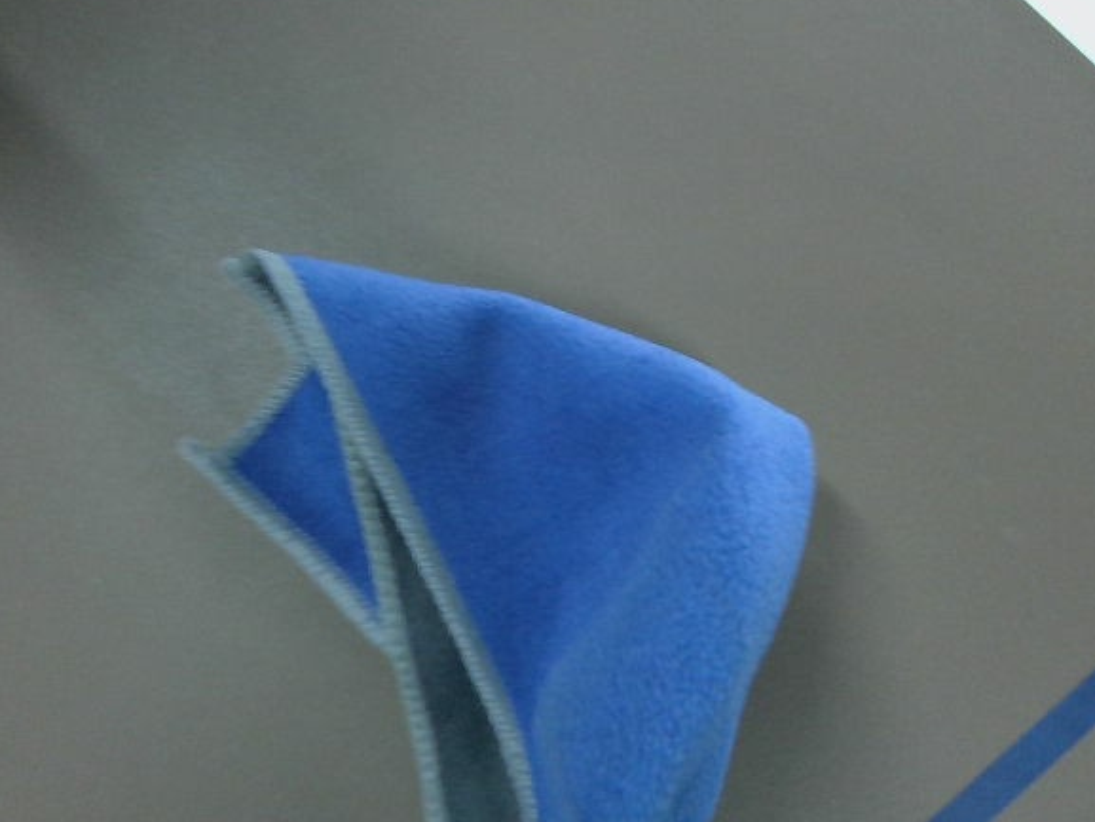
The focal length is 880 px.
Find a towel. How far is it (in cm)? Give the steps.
Pixel: (538, 502)
Edges: (423, 796), (538, 303)
Apparent size = √((538 - 423)² + (796 - 303)²) = 506 px
Actual size ≈ 13.5 cm
Distance = focal length · actual size / apparent size = 880 · 13.5 / 506 = 23.5 cm
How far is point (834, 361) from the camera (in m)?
0.255
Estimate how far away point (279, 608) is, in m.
0.252
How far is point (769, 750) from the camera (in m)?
0.238
